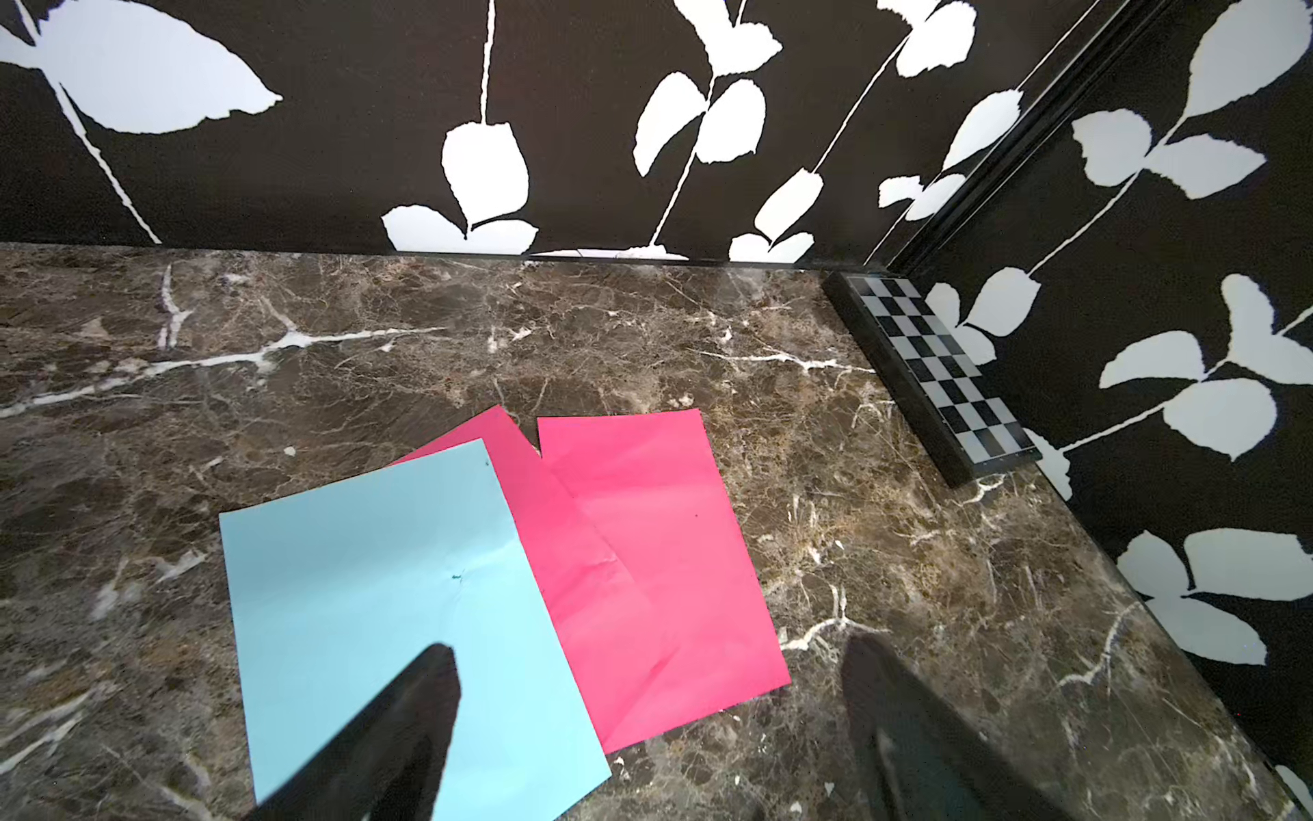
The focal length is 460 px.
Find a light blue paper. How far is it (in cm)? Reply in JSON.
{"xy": [376, 566], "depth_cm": 27.4}
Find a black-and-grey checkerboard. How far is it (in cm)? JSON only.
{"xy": [982, 423], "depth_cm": 52.8}
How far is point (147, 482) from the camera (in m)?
0.26
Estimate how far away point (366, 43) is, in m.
0.31
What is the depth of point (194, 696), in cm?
22.0
